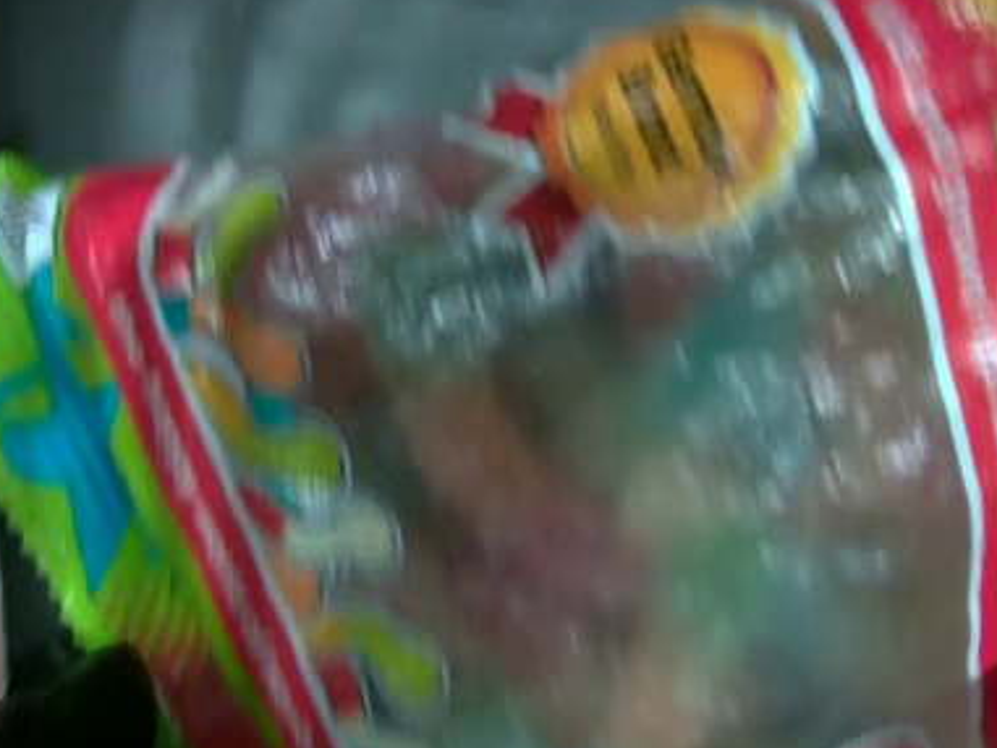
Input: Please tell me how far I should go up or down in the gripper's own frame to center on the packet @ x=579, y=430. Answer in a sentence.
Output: The up/down move of the end effector in its own frame that lines it up with the packet @ x=579, y=430 is 1.1 inches up.
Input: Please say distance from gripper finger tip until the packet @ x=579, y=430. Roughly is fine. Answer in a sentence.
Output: From the end effector fingertips to the packet @ x=579, y=430 it is 1 inch.
